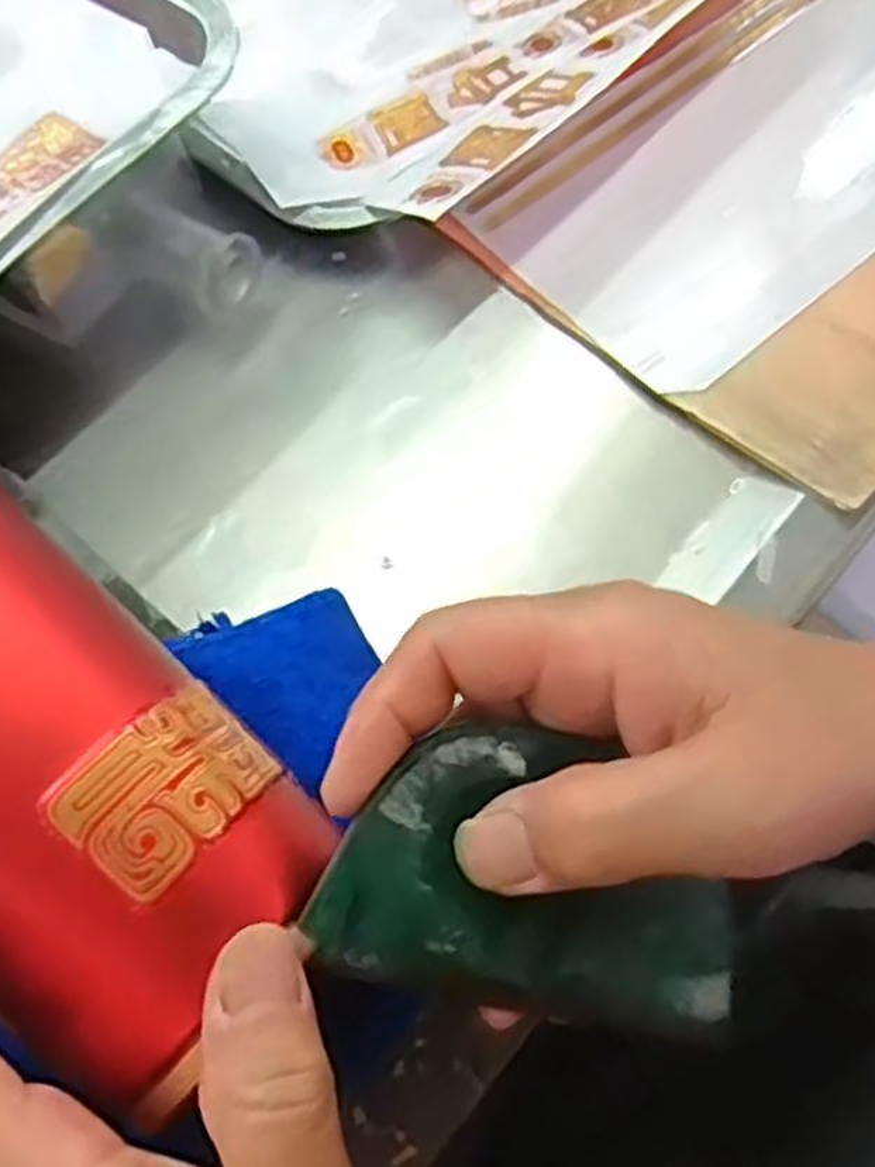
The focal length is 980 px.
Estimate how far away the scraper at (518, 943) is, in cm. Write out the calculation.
Edge pixels: (304, 907), (732, 996)
True size ≈ 9.4 cm
Size in pixels = sqrt((732 - 304)^2 + (996 - 907)^2) = 437 px
Depth = focal length * true size / size in pixels = 980 * 9.4 / 437 = 21.1 cm
